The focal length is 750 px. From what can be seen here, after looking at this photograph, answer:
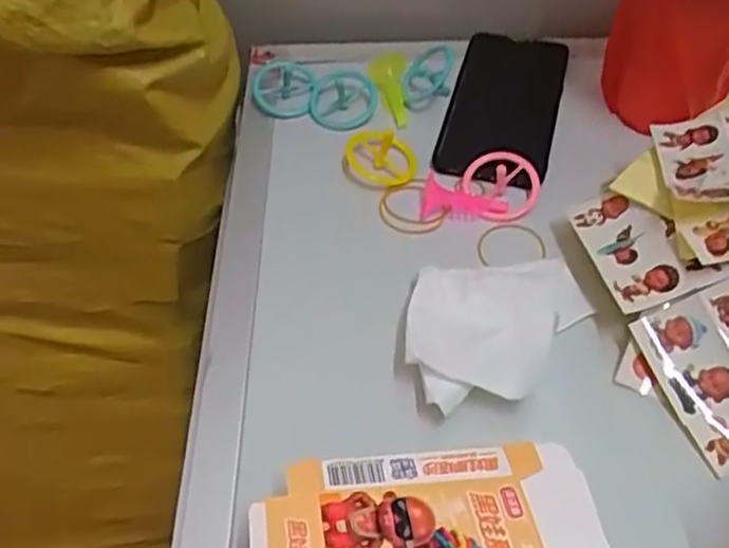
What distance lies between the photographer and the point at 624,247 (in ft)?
1.430

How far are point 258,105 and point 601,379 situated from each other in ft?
1.059

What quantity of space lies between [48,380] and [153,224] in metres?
0.224

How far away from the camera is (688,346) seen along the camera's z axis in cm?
40.5

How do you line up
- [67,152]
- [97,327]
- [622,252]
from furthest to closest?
[97,327], [67,152], [622,252]

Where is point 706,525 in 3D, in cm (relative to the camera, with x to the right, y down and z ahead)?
(16.8, 12.3, 37.0)

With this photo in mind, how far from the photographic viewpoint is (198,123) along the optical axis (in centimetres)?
50.9

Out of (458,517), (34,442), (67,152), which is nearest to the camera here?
(458,517)

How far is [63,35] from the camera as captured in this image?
42.3 centimetres

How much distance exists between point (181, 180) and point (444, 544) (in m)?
0.326

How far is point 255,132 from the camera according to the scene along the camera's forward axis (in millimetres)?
565

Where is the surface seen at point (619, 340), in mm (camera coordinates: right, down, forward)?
(144, 37, 424)

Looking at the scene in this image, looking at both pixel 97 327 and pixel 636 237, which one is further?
pixel 97 327

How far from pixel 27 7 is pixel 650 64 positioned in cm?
38.8

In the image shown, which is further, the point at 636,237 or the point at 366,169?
the point at 366,169

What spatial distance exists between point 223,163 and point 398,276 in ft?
0.550

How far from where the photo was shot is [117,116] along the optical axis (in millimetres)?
484

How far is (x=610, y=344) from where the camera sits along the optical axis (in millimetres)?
423

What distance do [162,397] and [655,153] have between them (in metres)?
0.466

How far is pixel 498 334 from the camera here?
1.352 feet

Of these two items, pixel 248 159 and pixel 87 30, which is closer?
pixel 87 30

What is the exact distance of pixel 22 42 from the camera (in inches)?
16.74

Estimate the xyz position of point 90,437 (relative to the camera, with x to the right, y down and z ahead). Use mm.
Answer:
(-265, 158, 728)
